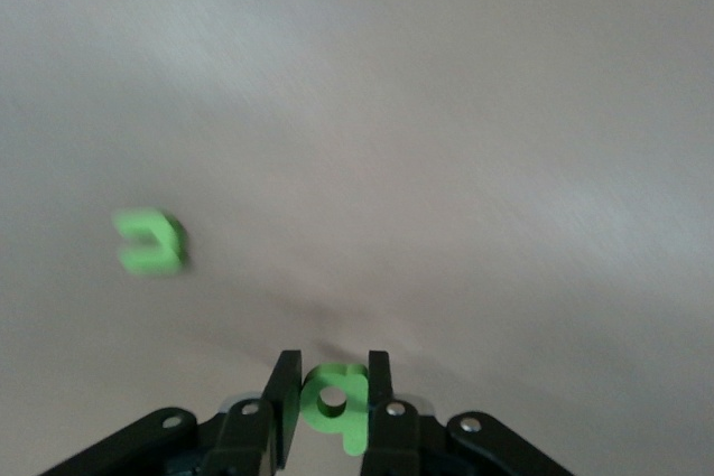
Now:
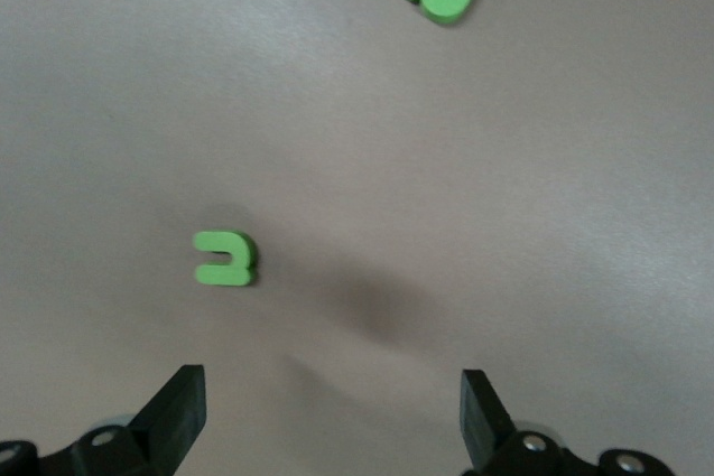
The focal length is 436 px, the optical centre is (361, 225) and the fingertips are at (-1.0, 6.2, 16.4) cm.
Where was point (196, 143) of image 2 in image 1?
[112, 127]
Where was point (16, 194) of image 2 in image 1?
out of view
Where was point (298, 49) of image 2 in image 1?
[206, 23]
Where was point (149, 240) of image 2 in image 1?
[73, 232]
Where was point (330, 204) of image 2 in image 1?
[253, 176]
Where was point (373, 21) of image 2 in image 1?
out of view
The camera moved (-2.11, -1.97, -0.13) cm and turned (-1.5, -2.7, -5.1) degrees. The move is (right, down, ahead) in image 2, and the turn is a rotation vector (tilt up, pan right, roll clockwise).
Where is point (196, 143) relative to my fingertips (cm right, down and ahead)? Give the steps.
Same point in image 1: (112, 127)
Lens distortion: small
Without the rotation = (112, 127) rotated by (1.5, 2.7, 5.1) degrees = (147, 97)
Parallax in x = 147 - 196 = -49 px
Pixels from centre = 147 - 361 = -214 px
Depth = (focal length * move right - pixels from centre * move ahead) / parallax = (436 * (-2.11) - (-214) * (-0.13)) / (-49) = (-919.96 - 27.82) / (-49) = -947.78 / (-49) = 19.3 cm
Right of the camera = (x - centre x) * depth / focal length = (196 - 361) * 19.3 / 436 = -7.3 cm
Down from the camera = (y - centre y) * depth / focal length = (143 - 225) * 19.3 / 436 = -3.6 cm
Offset = (right, down, depth) - fingertips = (-7.3, -3.6, 19.3) - (-1.0, 6.2, 16.4) = (-6.3, -9.8, 2.9) cm
Is that point where the fingertips would close? no
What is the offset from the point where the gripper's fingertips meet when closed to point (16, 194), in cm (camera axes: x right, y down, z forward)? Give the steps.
Same point in image 1: out of view, so can't triangulate
Depth: about 19.8 cm
Right of the camera: about -15.9 cm
Down from the camera: about -1.4 cm
Offset = (right, down, depth) - fingertips = (-15.9, -1.4, 19.8) - (-1.0, 6.2, 16.4) = (-14.9, -7.6, 3.4) cm
Is that point where the fingertips would close? no
